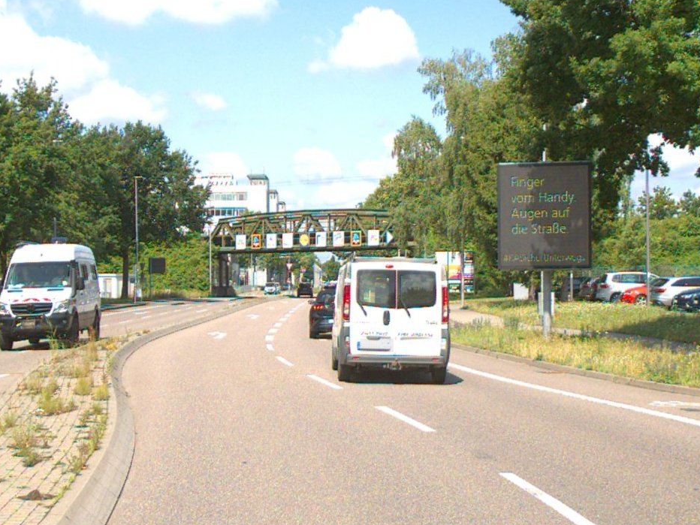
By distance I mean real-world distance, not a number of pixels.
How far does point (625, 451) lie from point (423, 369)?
832 cm

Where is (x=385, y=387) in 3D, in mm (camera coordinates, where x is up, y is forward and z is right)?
(-1920, 19548, 575)

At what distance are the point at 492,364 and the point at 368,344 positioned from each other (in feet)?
24.4

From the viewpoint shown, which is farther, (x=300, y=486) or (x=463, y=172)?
(x=463, y=172)

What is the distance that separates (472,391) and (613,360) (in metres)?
4.93

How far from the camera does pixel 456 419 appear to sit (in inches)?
576

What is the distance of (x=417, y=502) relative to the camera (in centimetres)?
884

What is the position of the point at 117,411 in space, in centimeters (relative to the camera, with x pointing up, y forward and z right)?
(-157, 1328, -256)

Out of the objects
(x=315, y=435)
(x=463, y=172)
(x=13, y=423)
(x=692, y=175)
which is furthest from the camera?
(x=463, y=172)

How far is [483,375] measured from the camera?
22.7 metres

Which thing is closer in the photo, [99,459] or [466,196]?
[99,459]

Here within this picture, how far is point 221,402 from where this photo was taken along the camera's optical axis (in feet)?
53.6

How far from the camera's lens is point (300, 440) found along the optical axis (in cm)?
1235

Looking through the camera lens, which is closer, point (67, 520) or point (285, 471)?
point (67, 520)

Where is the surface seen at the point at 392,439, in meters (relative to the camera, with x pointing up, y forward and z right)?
(-1.74, 12.47, 0.43)

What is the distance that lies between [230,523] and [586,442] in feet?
18.4

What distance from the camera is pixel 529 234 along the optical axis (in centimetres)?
3247

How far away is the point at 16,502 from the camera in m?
7.57

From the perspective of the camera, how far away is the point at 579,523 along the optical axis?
800 cm

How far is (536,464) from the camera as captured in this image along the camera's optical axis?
424 inches

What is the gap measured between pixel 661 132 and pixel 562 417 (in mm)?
16585

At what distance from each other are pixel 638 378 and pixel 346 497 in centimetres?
1323

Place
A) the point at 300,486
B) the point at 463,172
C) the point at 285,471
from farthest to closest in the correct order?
the point at 463,172
the point at 285,471
the point at 300,486
